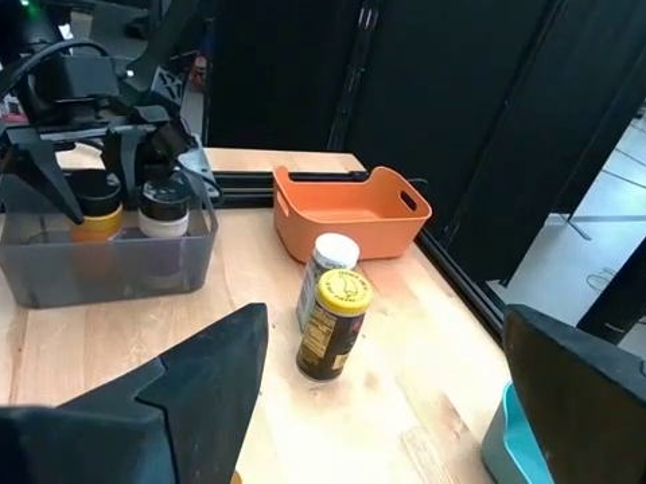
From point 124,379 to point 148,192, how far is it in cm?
38.3

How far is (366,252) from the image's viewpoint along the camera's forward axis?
0.572 metres

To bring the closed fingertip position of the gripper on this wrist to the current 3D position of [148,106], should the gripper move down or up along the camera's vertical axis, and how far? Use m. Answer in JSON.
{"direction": "up", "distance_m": 0.157}

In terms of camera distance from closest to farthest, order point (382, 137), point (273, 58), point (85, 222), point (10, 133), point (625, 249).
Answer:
point (10, 133) < point (85, 222) < point (273, 58) < point (382, 137) < point (625, 249)

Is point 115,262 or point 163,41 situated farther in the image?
point 163,41

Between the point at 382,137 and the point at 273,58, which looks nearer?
the point at 273,58

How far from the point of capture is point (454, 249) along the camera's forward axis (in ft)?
5.923

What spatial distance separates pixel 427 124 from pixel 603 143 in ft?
5.575

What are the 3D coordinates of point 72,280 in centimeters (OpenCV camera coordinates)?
(-23.4, 3.6, 41.7)

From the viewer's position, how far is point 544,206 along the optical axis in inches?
72.62

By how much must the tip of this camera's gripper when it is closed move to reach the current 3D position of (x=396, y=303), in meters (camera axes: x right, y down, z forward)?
(0.077, 0.058, 0.438)

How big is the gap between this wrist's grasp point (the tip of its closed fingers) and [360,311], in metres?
0.272

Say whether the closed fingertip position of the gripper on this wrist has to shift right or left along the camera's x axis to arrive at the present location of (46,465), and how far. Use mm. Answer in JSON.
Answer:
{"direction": "left", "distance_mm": 41}

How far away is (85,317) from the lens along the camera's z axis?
1.411 ft

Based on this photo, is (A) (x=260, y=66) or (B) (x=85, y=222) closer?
(B) (x=85, y=222)

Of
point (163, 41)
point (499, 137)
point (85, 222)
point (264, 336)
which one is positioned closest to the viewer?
point (264, 336)

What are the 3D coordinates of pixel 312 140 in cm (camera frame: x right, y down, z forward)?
(-3.1, -32.7, 140.9)

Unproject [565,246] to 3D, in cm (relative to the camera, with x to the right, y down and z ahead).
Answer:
(151.0, 2.9, 262.1)

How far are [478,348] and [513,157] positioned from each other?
127.6cm

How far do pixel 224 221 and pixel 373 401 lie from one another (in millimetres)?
318

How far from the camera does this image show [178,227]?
0.438 metres

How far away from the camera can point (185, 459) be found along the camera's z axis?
6.5cm

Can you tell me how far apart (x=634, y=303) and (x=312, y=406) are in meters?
1.393

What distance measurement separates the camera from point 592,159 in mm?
2535

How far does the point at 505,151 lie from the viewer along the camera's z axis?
1.549 meters

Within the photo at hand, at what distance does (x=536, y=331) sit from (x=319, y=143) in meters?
1.366

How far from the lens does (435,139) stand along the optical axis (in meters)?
1.441
